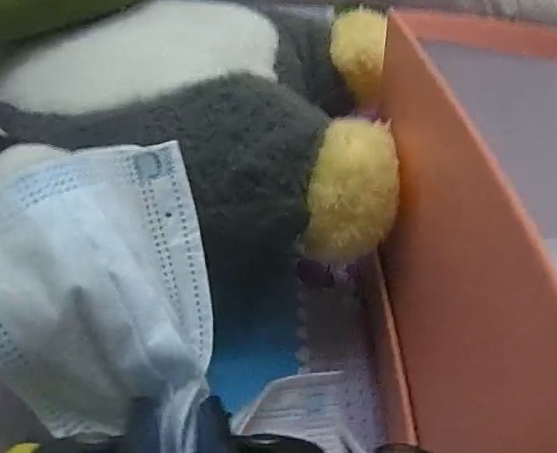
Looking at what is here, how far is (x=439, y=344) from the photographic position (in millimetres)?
177

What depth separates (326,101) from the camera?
280mm

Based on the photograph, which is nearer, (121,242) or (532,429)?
(532,429)

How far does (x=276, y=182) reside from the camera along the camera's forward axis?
0.207 metres

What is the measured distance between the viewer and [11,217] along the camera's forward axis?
14.6 centimetres

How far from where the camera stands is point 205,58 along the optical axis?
0.236m

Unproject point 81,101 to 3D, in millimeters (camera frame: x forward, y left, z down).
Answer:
(223, 74, -49)

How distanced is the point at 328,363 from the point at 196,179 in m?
0.098

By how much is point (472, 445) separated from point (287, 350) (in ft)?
0.380

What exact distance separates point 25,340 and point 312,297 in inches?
6.16

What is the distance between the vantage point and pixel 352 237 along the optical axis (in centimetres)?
21.3

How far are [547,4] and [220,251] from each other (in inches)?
19.47

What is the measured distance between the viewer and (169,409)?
13.4 centimetres

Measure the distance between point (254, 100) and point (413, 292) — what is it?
0.088 m

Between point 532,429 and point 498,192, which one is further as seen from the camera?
point 498,192

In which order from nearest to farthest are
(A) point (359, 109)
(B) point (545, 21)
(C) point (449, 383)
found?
(C) point (449, 383) → (A) point (359, 109) → (B) point (545, 21)

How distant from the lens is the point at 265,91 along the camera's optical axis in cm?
22.5

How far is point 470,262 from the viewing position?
0.160 meters

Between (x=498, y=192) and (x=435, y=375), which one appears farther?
(x=435, y=375)

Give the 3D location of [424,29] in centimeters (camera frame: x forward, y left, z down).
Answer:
(25.3, -6.6, -8.5)

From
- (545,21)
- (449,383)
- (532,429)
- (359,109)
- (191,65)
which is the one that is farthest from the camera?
(545,21)

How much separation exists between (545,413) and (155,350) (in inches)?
3.49

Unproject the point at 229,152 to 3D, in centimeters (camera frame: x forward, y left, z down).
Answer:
(20.5, 1.6, -2.5)
